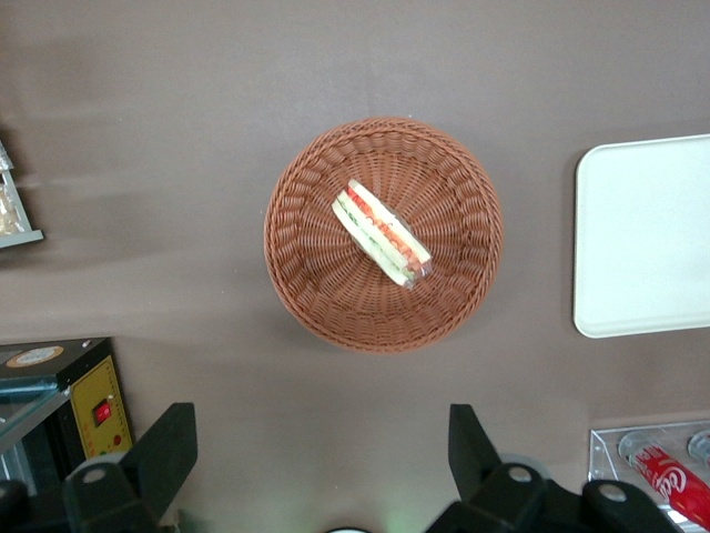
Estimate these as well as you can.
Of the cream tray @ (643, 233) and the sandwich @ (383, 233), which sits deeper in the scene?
The cream tray.
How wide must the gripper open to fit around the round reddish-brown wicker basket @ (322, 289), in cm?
About 29.4 centimeters.
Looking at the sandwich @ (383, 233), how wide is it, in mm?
About 53 millimeters.
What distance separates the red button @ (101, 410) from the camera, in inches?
About 22.6 inches.
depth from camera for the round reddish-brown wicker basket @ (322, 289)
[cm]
About 59.0 centimeters.
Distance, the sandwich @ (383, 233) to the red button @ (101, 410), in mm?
About 447 millimeters.
